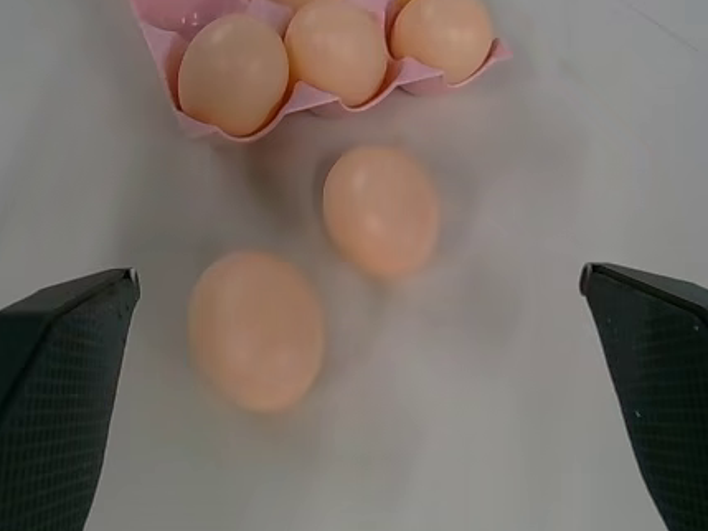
Prompt: Can you tell how far the spot at (702,310) is from the camera? Roughly is fine.
Response: 3 in.

Prompt: Distance of the spot at (462,43) relative to the spot at (669,406)? Roughly is fine.
Response: 8 in.

Prompt: Which of the spot at (462,43) and the spot at (641,421) is at the front, depth-wise?
Response: The spot at (641,421).

Prompt: What's the distance from my viewpoint to the spot at (669,406)? Roughly is fine.
Response: 3 in.

Prompt: Under 4 in from the camera, the spot at (37,426)?
Response: Yes.

